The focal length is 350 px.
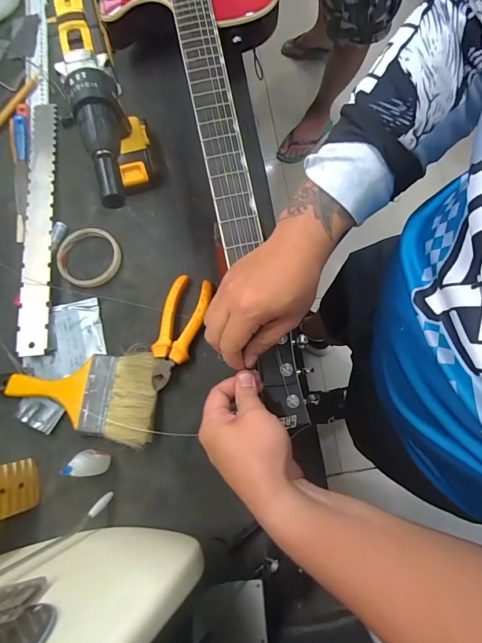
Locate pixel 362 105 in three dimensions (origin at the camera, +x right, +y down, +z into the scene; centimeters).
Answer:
(9.7, -17.3, 28.4)

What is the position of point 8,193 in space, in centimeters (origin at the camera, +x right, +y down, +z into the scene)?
(-35.7, -19.7, 54.5)

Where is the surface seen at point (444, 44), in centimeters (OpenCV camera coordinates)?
(14.3, -19.5, 25.0)

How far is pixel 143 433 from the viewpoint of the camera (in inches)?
16.74

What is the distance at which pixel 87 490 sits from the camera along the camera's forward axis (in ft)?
1.424

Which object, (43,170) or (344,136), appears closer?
(344,136)

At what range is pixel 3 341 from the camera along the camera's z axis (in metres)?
0.476

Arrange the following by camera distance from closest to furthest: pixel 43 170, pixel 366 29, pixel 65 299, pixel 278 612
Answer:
pixel 278 612 < pixel 65 299 < pixel 43 170 < pixel 366 29

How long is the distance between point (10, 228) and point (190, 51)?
1.156ft

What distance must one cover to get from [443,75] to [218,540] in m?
0.476

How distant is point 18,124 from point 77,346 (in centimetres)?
37.5

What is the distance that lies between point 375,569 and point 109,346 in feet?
1.244

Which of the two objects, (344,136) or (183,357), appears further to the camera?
(183,357)

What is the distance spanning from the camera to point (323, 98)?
1.306 meters

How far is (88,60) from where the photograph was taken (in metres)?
0.335

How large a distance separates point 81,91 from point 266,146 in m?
1.201

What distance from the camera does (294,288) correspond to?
0.990 ft

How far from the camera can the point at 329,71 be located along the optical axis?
1230mm

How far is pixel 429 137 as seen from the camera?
0.276 metres

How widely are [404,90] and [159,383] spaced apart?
1.252 feet

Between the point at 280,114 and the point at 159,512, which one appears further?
the point at 280,114

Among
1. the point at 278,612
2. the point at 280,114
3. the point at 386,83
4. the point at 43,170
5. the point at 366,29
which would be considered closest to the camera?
the point at 386,83

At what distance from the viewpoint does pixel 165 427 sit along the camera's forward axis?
17.31 inches
